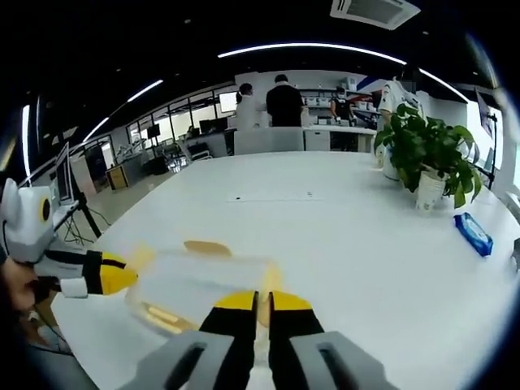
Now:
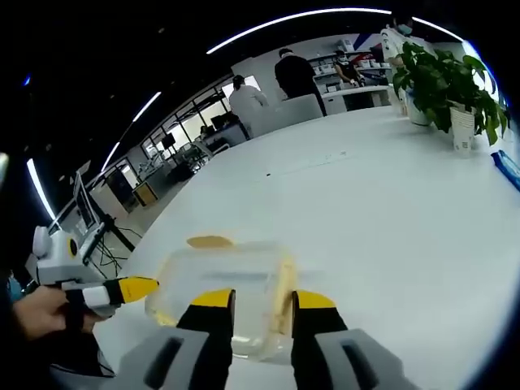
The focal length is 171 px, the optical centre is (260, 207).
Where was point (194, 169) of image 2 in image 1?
[169, 166]
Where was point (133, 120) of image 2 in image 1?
[128, 100]
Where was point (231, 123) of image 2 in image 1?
[217, 130]
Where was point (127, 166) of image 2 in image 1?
[108, 145]
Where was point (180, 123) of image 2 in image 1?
[170, 116]
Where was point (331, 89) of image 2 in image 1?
[321, 122]
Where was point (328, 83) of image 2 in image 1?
[320, 115]
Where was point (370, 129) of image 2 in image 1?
[343, 175]
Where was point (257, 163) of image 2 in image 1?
[231, 183]
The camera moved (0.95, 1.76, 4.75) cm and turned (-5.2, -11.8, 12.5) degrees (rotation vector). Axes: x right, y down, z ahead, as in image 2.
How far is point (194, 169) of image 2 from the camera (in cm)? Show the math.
Match in image 1: (169, 166)
Lens distortion: too large to triangulate
Depth by eye ≈ 391.5 cm
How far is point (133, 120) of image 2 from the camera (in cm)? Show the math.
Match in image 1: (128, 100)
Lens distortion: too large to triangulate
Depth by eye ≈ 301.8 cm
